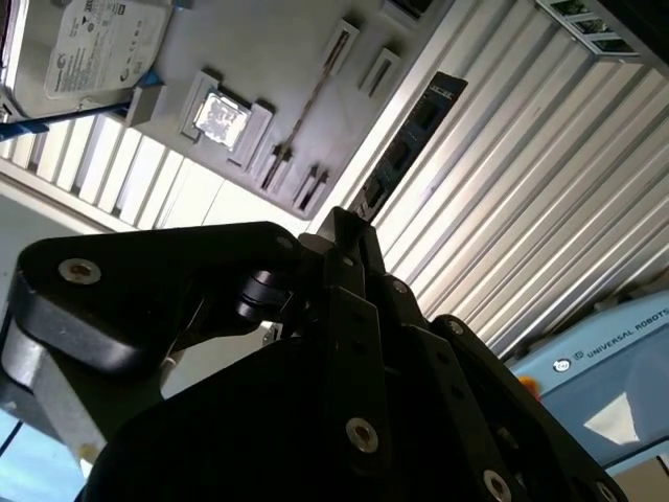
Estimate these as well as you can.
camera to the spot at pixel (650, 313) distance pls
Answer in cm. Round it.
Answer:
The depth is 37 centimeters.
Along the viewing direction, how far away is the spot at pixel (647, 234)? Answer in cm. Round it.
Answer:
The depth is 38 centimeters.
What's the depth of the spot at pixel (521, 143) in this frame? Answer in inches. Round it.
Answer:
It's roughly 14 inches from the lens.
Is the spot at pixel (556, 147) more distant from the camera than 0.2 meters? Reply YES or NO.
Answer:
YES
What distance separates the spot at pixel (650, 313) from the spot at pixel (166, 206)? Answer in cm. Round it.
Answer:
It comes to 46 centimeters.
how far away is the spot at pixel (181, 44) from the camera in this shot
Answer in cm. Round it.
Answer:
Approximately 32 centimeters.
